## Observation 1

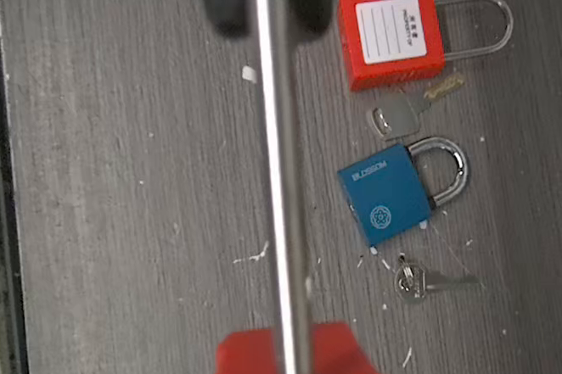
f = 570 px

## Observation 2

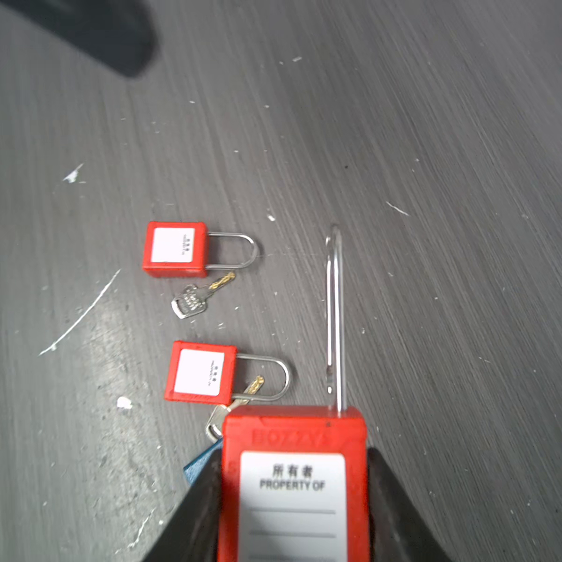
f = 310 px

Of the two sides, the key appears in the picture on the left.
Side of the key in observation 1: right.
